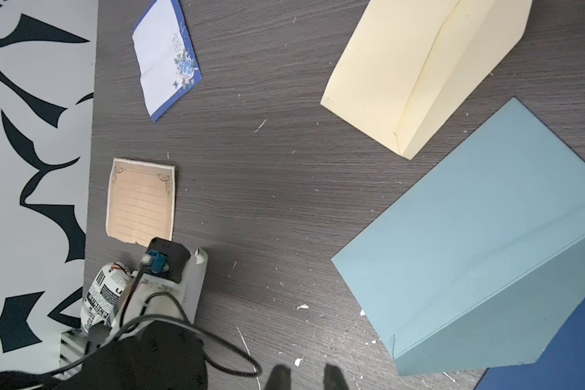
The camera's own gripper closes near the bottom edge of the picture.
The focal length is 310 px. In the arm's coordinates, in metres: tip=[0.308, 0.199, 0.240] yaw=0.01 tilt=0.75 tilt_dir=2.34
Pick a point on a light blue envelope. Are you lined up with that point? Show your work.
Light blue envelope: at (487, 229)
Where the gripper would land if lowered vertically: (448, 275)
Offset right in the image ≈ 0.031 m
Offset up in the image ≈ 0.039 m
Image right, in the arm's axes = (cos(yaw), sin(yaw)) = (cos(0.01), sin(0.01)) = (1.000, 0.010)
Image up, in the arm's axes = (-sin(yaw), cos(yaw)) = (-0.010, 1.000)
Move = offset right × image right + offset up × image up = 0.031 × (1.000, 0.010) + 0.039 × (-0.010, 1.000) = (0.031, 0.039) m
Goal = tip + move = (0.308, 0.199) + (0.031, 0.039) = (0.339, 0.238) m
Length of the move = √(0.031² + 0.039²) = 0.050 m
Lined up (within 0.02 m)? 0.050 ≥ 0.02, so no
